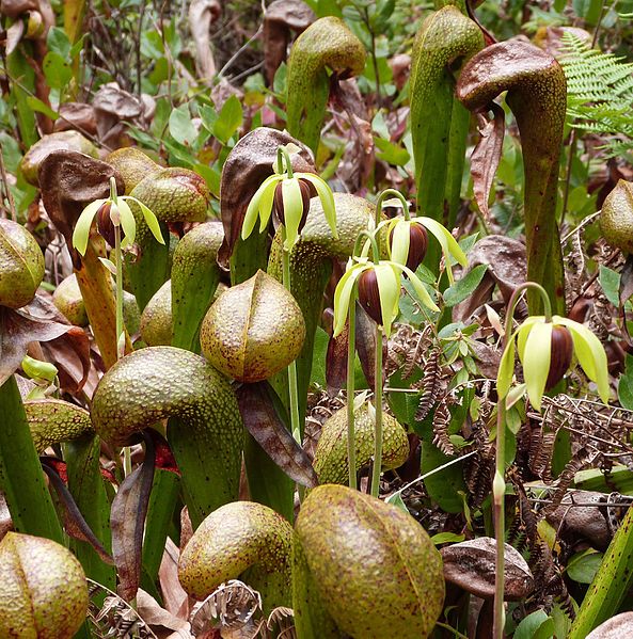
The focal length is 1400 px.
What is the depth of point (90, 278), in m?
1.188
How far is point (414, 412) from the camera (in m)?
1.076
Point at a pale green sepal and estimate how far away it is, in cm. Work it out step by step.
Position in the image: (537, 361)
Edge pixels: (534, 406), (540, 322)
Size in the image = sqrt((540 - 534)^2 + (406 - 322)^2) = 84 px
True size ≈ 4.4 cm
Depth = focal length * true size / size in the image = 1400 * 4.4 / 84 = 73.3 cm
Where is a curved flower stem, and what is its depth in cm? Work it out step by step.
Position in the image: (291, 365)
Edge pixels: (283, 149), (296, 440)
Size in the image = sqrt((296 - 283)^2 + (440 - 149)^2) = 291 px
True size ≈ 20.6 cm
Depth = focal length * true size / size in the image = 1400 * 20.6 / 291 = 99.1 cm
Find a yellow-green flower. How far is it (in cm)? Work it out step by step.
Position in the image: (542, 356)
Edge pixels: (501, 360), (605, 353)
Size in the image = sqrt((605 - 501)^2 + (360 - 353)^2) = 104 px
True size ≈ 5.5 cm
Depth = focal length * true size / size in the image = 1400 * 5.5 / 104 = 74.0 cm
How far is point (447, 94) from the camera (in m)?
1.209
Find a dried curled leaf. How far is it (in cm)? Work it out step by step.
Position in the image: (487, 154)
Edge pixels: (481, 212), (494, 102)
Size in the image = sqrt((494 - 481)^2 + (212 - 102)^2) = 111 px
True size ≈ 9.0 cm
Depth = focal length * true size / size in the image = 1400 * 9.0 / 111 = 113.5 cm
